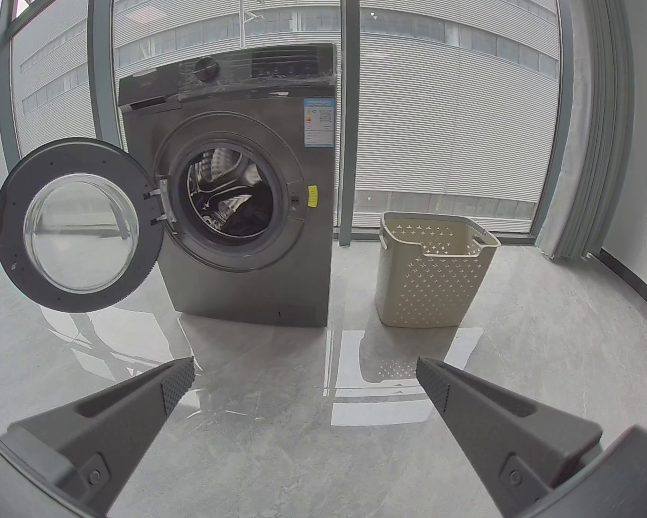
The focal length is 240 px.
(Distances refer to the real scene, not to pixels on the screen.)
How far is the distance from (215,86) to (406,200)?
3.867 feet

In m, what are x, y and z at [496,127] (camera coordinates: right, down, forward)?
(1.023, -0.733, 1.110)

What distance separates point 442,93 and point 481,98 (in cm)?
25.3

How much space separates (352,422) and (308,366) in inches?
8.30

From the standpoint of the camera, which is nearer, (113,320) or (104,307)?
(104,307)

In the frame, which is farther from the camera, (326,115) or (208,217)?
(208,217)

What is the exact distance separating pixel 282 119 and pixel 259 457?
0.788 meters

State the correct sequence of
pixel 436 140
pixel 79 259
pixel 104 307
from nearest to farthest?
pixel 79 259 → pixel 104 307 → pixel 436 140

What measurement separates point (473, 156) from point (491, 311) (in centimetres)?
87.7

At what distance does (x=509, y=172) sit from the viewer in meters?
1.257

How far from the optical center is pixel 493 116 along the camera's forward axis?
107.3cm

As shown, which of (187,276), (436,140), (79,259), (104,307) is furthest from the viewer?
(436,140)

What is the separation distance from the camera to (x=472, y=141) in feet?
3.804

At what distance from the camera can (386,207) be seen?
54.14 inches

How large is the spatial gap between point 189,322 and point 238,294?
264 millimetres

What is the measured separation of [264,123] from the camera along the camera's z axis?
484 mm

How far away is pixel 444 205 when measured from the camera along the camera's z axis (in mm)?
1381

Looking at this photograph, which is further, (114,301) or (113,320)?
(113,320)

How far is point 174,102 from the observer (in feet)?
1.442

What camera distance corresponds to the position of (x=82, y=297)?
1.452 ft

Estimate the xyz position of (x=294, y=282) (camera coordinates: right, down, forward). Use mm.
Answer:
(-86, 73, 719)

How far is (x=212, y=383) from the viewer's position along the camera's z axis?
24.33 inches

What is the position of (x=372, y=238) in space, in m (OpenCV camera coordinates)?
(0.297, -0.123, 1.439)
